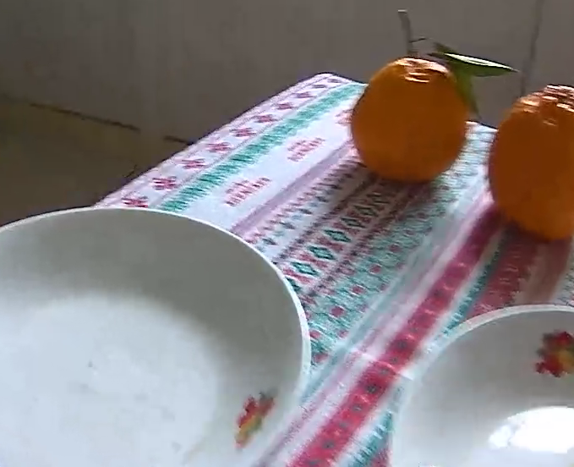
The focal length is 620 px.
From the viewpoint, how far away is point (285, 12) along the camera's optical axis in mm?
1127

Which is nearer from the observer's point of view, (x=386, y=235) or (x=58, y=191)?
(x=386, y=235)

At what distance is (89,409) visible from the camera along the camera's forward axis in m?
0.247

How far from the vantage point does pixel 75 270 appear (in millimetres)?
296

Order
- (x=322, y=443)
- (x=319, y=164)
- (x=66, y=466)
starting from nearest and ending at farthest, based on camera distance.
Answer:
1. (x=66, y=466)
2. (x=322, y=443)
3. (x=319, y=164)

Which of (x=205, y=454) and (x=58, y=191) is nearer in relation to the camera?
(x=205, y=454)

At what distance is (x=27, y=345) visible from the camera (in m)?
0.271

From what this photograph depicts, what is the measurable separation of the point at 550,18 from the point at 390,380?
836mm

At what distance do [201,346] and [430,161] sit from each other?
199 mm

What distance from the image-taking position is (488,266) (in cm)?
34.9

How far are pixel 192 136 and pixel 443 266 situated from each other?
1.116 m

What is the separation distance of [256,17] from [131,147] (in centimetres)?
50.4

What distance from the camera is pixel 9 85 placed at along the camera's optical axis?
1.608 meters

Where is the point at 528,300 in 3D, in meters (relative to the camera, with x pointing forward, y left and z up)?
(0.328, -0.134, -0.033)

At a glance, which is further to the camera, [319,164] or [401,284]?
[319,164]

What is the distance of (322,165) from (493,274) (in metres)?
0.143

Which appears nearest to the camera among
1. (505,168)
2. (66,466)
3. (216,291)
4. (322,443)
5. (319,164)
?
(66,466)

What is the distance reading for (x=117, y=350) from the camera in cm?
27.6

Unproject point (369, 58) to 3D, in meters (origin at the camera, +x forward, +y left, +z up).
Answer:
(1.097, -0.152, 0.314)

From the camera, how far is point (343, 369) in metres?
0.279

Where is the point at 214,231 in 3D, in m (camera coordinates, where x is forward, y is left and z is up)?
(0.287, 0.033, 0.001)

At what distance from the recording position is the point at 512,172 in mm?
360

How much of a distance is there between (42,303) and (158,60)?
112.6 centimetres
